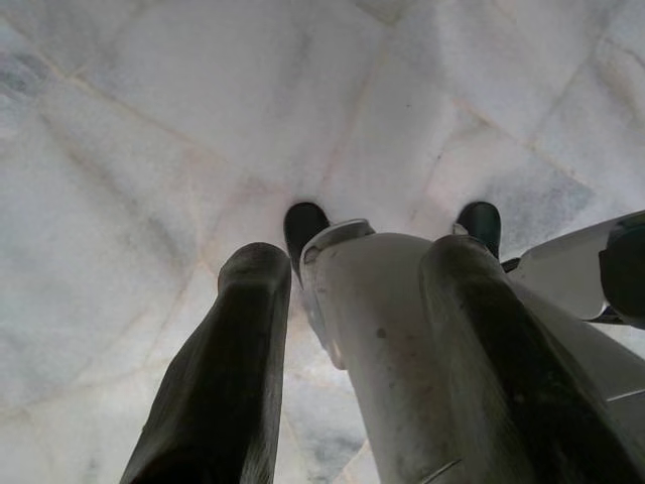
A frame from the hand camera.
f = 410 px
marble floor in frame ... 1
